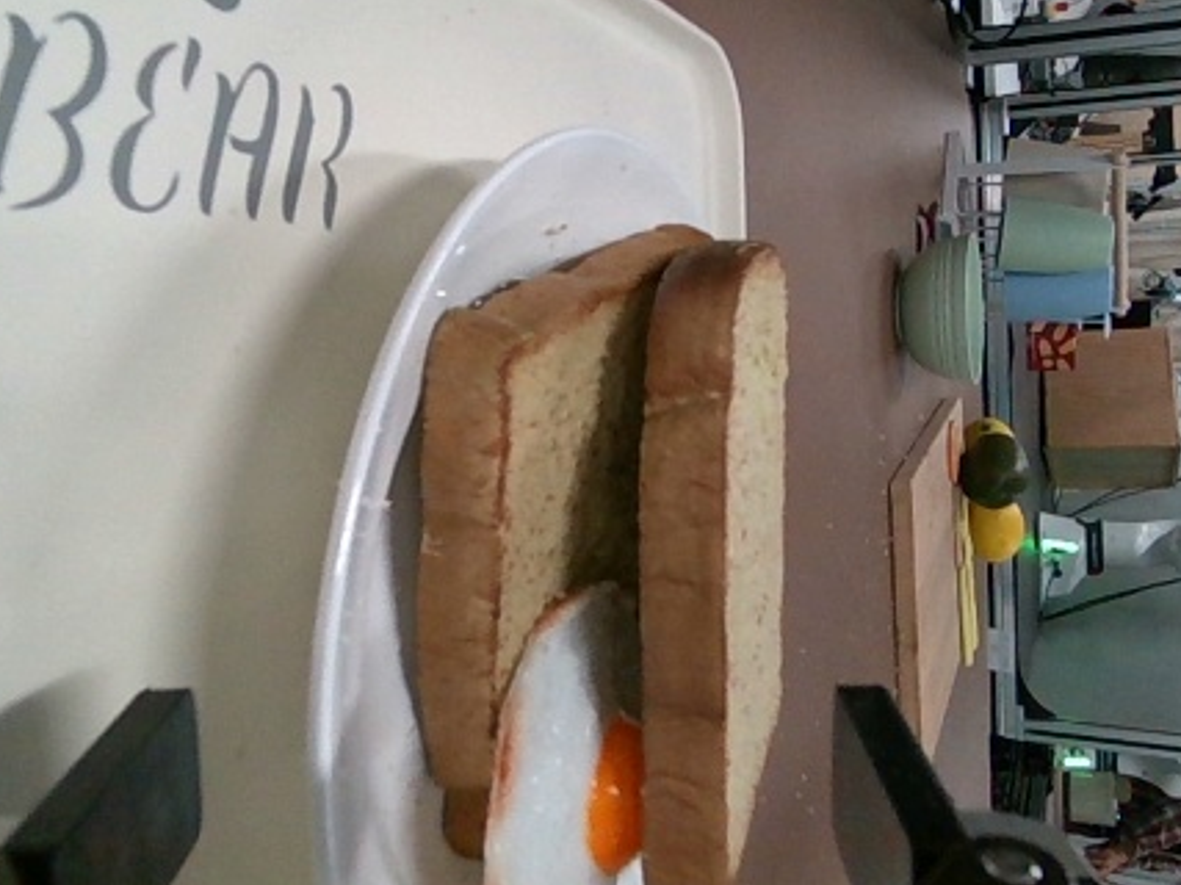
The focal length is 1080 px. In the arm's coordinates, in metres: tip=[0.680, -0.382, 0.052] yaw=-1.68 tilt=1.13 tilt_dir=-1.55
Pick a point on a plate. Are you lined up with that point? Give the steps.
Plate: at (372, 460)
Going straight down, the gripper lands at: (238, 664)
Gap right in the image ≈ 0.009 m
Gap up in the image ≈ 0.035 m
Image right, in the arm's axes = (cos(yaw), sin(yaw)) = (cos(-1.68), sin(-1.68)) = (-0.109, -0.994)
Image up, in the arm's axes = (-sin(yaw), cos(yaw)) = (0.994, -0.109)
Move = gap right · image right + gap up · image up = 0.009 · (-0.109, -0.994) + 0.035 · (0.994, -0.109) = (0.034, -0.013) m
New position = tip + move = (0.680, -0.382) + (0.034, -0.013) = (0.714, -0.395) m
Distance to move = √(0.034² + (-0.013)²) = 0.036 m
Lined up (within 0.02 m)? 0.036 ≥ 0.02, so no
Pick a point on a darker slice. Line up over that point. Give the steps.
Darker slice: at (510, 515)
Going straight down, the gripper lands at: (238, 664)
Gap right in the image ≈ 0.039 m
Gap up in the image ≈ 0.021 m
Image right, in the arm's axes = (cos(yaw), sin(yaw)) = (cos(-1.68), sin(-1.68)) = (-0.109, -0.994)
Image up, in the arm's axes = (-sin(yaw), cos(yaw)) = (0.994, -0.109)
Move = gap right · image right + gap up · image up = 0.039 · (-0.109, -0.994) + 0.021 · (0.994, -0.109) = (0.017, -0.041) m
New position = tip + move = (0.680, -0.382) + (0.017, -0.041) = (0.697, -0.423) m
Distance to move = √(0.017² + (-0.041)²) = 0.044 m
Lined up already (within 0.02 m)? 0.044 ≥ 0.02, so no
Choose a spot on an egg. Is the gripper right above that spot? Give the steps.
Egg: at (579, 789)
Going straight down, the gripper lands at: (238, 664)
Gap right in the image ≈ 0.064 m
Gap up in the image ≈ -0.040 m
Image right, in the arm's axes = (cos(yaw), sin(yaw)) = (cos(-1.68), sin(-1.68)) = (-0.109, -0.994)
Image up, in the arm's axes = (-sin(yaw), cos(yaw)) = (0.994, -0.109)
Move = gap right · image right + gap up · image up = 0.064 · (-0.109, -0.994) + (-0.040) · (0.994, -0.109) = (-0.047, -0.059) m
New position = tip + move = (0.680, -0.382) + (-0.047, -0.059) = (0.633, -0.441) m
Distance to move = √((-0.047)² + (-0.059)²) = 0.075 m
Lined up (within 0.02 m)? 0.075 ≥ 0.02, so no
